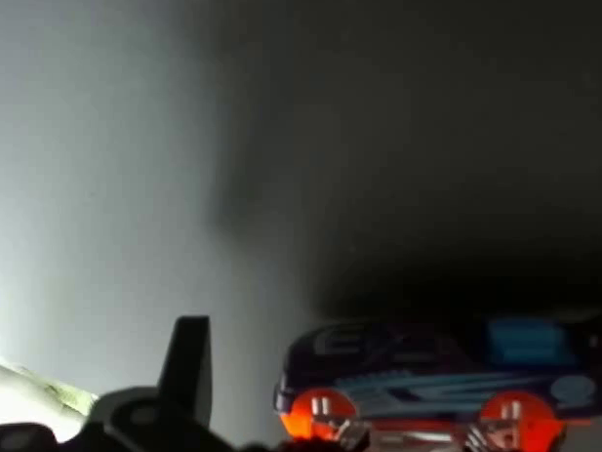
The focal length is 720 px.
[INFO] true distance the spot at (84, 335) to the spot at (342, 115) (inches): 4.2
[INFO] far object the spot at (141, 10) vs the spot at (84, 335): spot at (84, 335)
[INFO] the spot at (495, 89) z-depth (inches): 4.5
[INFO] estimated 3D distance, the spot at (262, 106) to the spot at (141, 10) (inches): 1.0
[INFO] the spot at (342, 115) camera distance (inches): 4.8
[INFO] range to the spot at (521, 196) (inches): 5.2
